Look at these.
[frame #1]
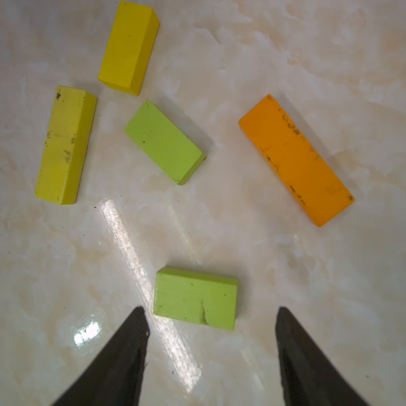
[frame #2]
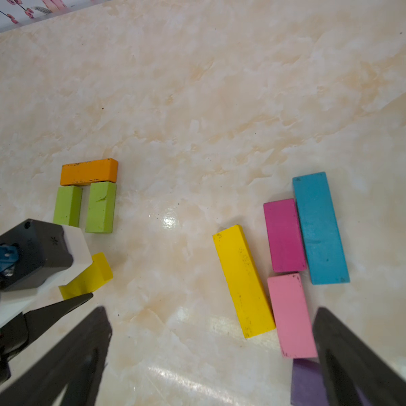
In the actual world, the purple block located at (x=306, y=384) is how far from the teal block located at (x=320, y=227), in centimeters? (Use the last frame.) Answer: Approximately 11.8 centimetres
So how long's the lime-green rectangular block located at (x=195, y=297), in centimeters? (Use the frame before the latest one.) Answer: Approximately 6.0 centimetres
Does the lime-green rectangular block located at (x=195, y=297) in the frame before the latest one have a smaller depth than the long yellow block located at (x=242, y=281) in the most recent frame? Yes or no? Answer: Yes
